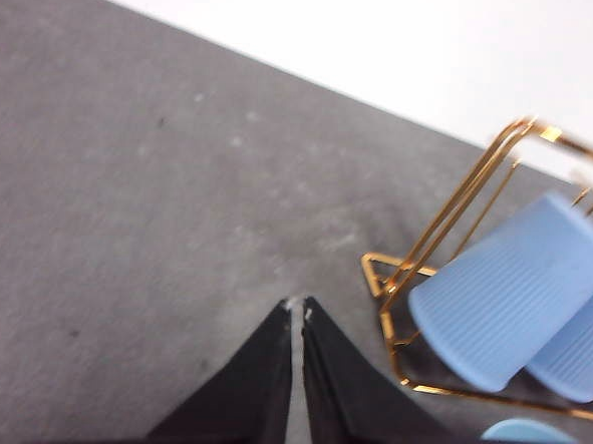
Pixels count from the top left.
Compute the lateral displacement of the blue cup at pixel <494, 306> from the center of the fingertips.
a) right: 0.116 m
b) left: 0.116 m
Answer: a)
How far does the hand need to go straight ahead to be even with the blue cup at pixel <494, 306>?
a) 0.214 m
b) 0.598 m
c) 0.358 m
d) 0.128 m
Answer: d)
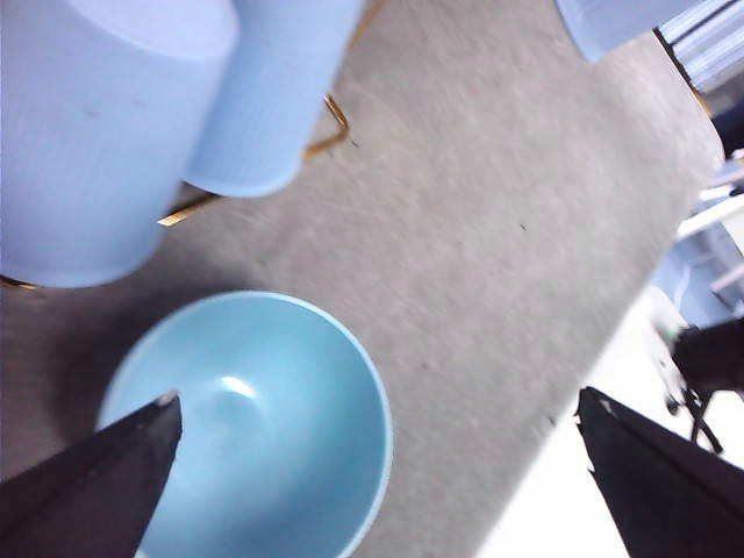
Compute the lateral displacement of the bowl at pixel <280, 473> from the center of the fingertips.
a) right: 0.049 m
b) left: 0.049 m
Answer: b)
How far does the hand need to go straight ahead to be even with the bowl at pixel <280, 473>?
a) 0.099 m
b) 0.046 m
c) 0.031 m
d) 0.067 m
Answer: a)
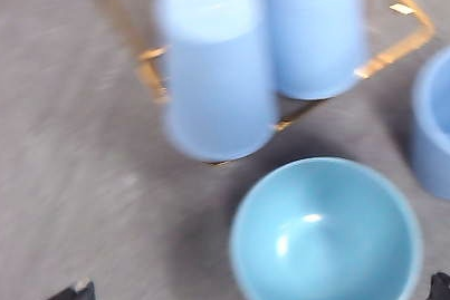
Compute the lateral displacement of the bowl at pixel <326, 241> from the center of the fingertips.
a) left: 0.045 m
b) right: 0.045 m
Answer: b)
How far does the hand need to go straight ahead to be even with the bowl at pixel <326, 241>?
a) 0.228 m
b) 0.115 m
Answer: a)
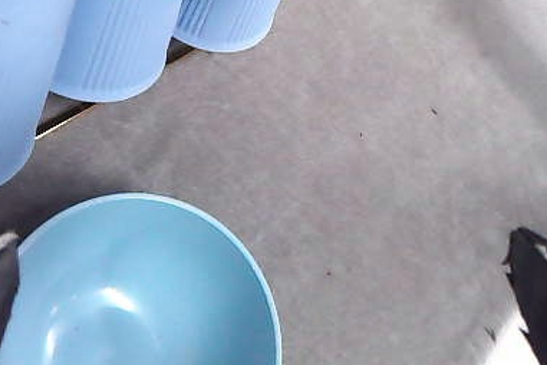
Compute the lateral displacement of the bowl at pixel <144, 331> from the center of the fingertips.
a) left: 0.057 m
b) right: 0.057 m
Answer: a)
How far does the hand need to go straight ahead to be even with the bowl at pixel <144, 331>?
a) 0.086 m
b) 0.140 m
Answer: b)
